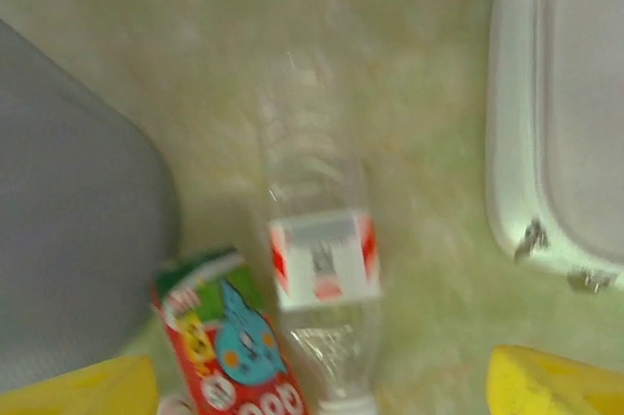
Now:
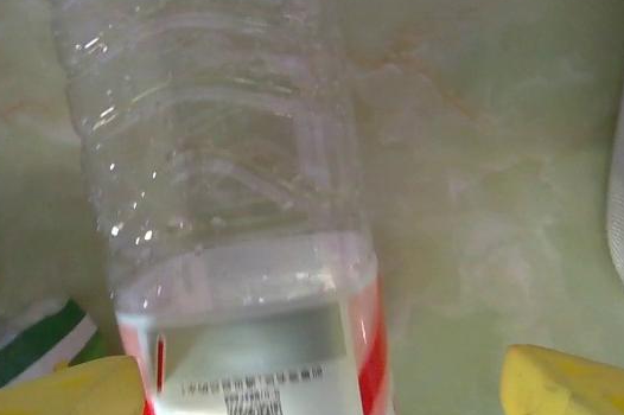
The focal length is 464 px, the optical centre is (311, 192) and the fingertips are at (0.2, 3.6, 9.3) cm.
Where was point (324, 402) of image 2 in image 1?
[349, 254]
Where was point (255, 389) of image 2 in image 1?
[322, 246]
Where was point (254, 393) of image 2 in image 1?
[322, 248]
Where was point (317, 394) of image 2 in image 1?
[346, 250]
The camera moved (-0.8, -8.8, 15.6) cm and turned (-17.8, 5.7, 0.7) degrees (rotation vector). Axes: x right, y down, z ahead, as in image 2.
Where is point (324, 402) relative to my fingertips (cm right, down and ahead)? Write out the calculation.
Same point in image 1: (349, 254)
Lens distortion: small
Without the rotation = (349, 254) rotated by (17.8, -5.7, -0.7) degrees = (302, 108)
Parallax in y = 108 − 402 = -294 px
Pixels from centre = 108 − 192 = -84 px
Depth = (focal length × move down − pixels from centre × move ahead) / parallax = (464 × (-8.8) − (-84) × 15.6) / (-294) = (-4083.2 − (-1310.4)) / (-294) = -2772.8 / (-294) = 9.4 cm
Right of the camera = (x − centre x) × depth / focal length = (324 − 311) × 9.4 / 464 = 0.3 cm
Down from the camera = (y − centre y) × depth / focal length = (402 − 192) × 9.4 / 464 = 4.3 cm
From the fingertips = (right, down, depth) − fingertips = (0.3, 4.3, 9.4) − (0.2, 3.6, 9.3) = (0.1, 0.7, 0.1) cm
Between the fingers? yes
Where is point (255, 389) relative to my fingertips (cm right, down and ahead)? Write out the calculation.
Same point in image 1: (322, 246)
Lens distortion: small
Without the rotation = (322, 246) rotated by (17.8, -5.7, -0.7) degrees = (275, 100)
Parallax in y = 100 − 389 = -289 px
Pixels from centre = 100 − 192 = -92 px
Depth = (focal length × move down − pixels from centre × move ahead) / parallax = (464 × (-8.8) − (-92) × 15.6) / (-289) = (-4083.2 − (-1435.2)) / (-289) = -2648 / (-289) = 9.2 cm
Right of the camera = (x − centre x) × depth / focal length = (255 − 311) × 9.2 / 464 = -1.1 cm
Down from the camera = (y − centre y) × depth / focal length = (389 − 192) × 9.2 / 464 = 3.9 cm
From the fingertips = (right, down, depth) − fingertips = (-1.1, 3.9, 9.2) − (0.2, 3.6, 9.3) = (-1.3, 0.3, -0.1) cm
Between the fingers? yes
